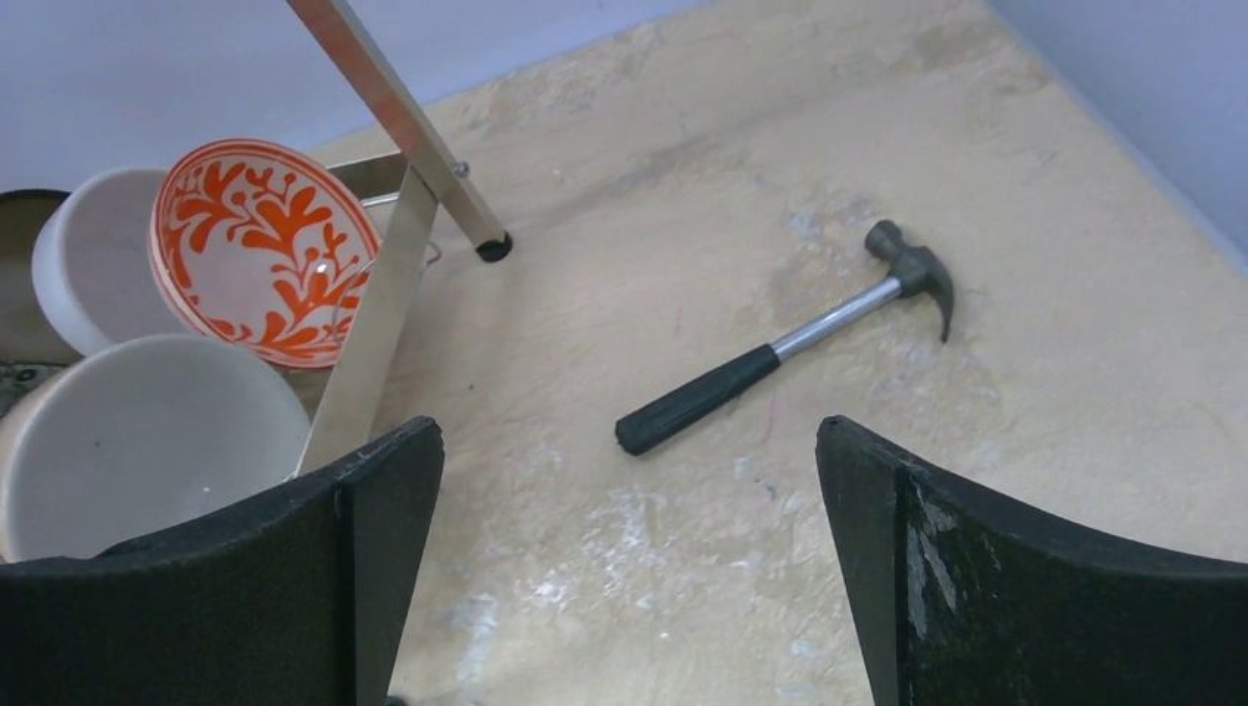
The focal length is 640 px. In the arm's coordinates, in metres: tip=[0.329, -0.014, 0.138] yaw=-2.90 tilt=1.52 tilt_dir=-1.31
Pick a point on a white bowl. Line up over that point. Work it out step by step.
White bowl: at (162, 430)
Where the gripper would land: (734, 586)
Error right in the image ~ -0.196 m
Error up in the image ~ 0.046 m
Image right, in the arm's axes = (cos(yaw), sin(yaw)) = (cos(-2.90), sin(-2.90)) = (-0.971, -0.239)
Image up, in the arm's axes = (-sin(yaw), cos(yaw)) = (0.239, -0.971)
Move = error right * image right + error up * image up = -0.196 * (-0.971, -0.239) + 0.046 * (0.239, -0.971) = (0.201, 0.002) m
New position = tip + move = (0.329, -0.014) + (0.201, 0.002) = (0.530, -0.012) m
Distance to move = sqrt(0.201**2 + 0.002**2) = 0.201 m
Lined up before the move (within 0.02 m)? 0.201 >= 0.02, so no
